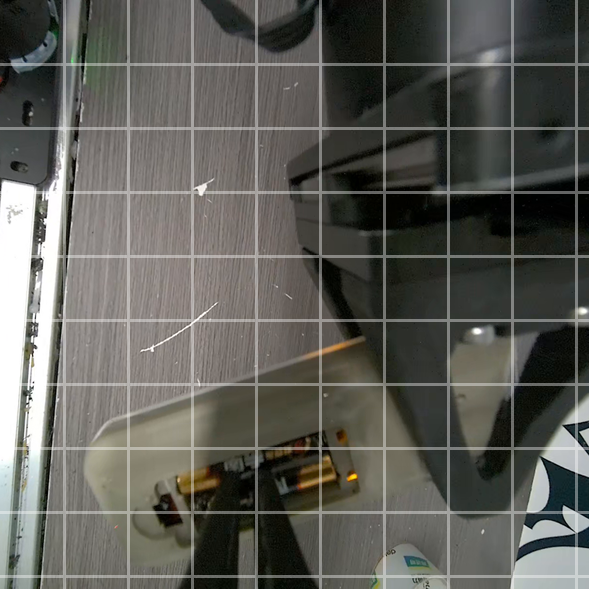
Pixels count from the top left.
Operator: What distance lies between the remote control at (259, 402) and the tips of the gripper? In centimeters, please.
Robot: 2.4
